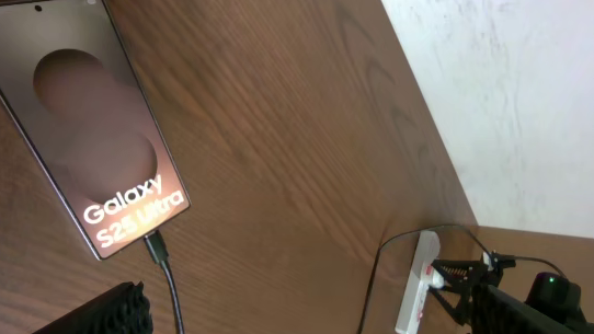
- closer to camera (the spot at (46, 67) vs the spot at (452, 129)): the spot at (46, 67)
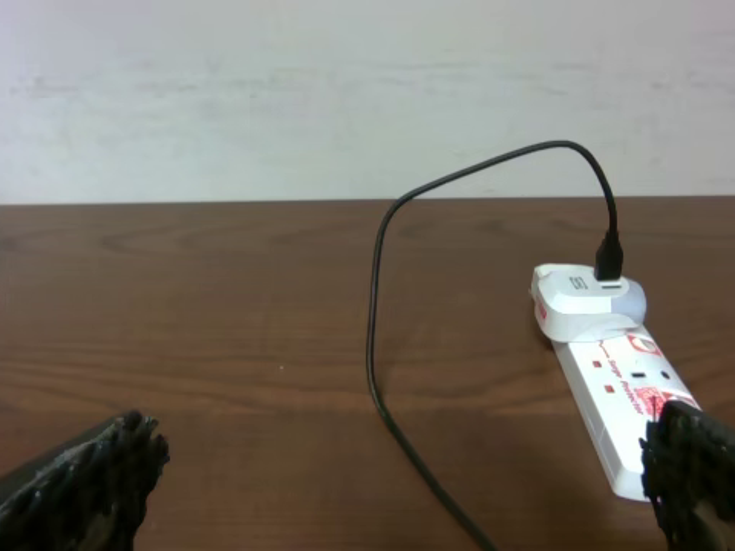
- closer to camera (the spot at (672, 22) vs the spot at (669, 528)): the spot at (669, 528)
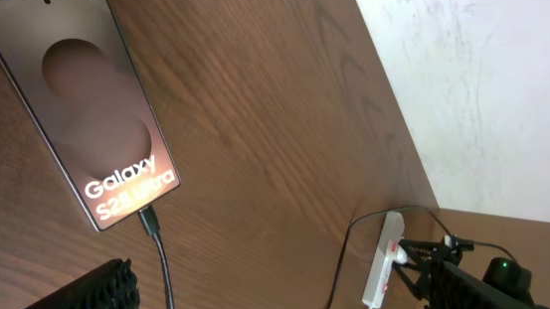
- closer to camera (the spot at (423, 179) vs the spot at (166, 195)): the spot at (166, 195)
